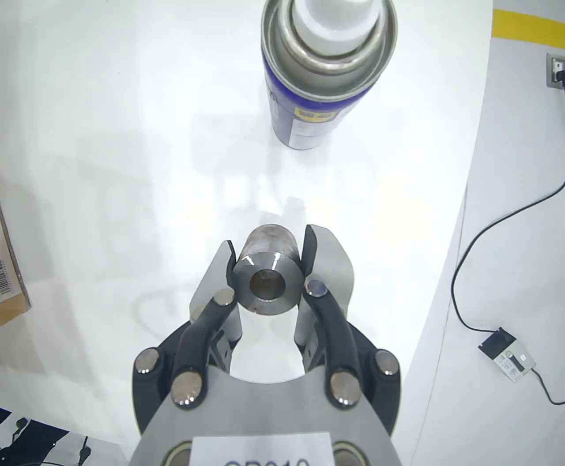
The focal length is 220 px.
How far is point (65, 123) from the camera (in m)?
0.160
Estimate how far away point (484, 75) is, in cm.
13.7
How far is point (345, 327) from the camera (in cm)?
7.4
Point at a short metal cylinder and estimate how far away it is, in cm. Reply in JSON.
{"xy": [268, 283], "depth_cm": 10.3}
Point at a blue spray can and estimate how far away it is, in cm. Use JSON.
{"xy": [309, 101], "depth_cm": 7.1}
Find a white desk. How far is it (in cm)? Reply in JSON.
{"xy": [110, 132], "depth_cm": 16.1}
